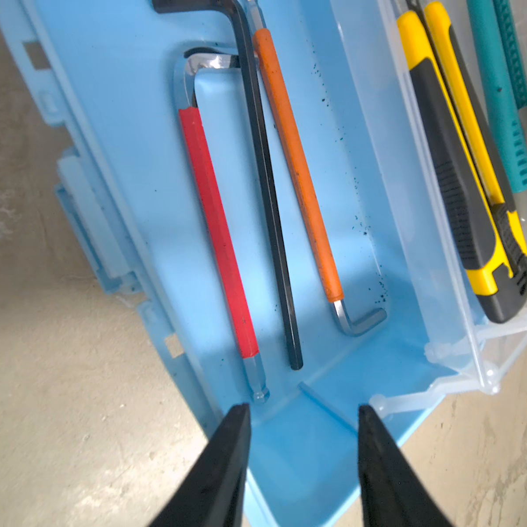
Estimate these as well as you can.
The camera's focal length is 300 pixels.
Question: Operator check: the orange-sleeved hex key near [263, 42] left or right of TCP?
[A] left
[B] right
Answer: A

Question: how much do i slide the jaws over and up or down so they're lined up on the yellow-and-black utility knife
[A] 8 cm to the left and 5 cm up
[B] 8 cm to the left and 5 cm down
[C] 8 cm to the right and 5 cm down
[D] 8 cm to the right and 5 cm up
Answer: D

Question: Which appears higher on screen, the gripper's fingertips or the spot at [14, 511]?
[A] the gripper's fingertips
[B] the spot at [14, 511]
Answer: A

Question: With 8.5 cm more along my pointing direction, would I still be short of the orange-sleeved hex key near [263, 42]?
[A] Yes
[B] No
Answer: A

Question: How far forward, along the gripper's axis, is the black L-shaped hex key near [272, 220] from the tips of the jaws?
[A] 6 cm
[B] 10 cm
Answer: B

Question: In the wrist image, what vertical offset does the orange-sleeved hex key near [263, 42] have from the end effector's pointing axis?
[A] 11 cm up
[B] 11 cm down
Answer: A

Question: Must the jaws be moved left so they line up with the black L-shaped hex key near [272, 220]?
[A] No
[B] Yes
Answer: B

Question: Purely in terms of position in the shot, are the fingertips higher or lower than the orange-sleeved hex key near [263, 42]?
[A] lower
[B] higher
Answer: A

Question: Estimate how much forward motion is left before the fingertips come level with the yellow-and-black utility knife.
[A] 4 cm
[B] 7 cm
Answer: B

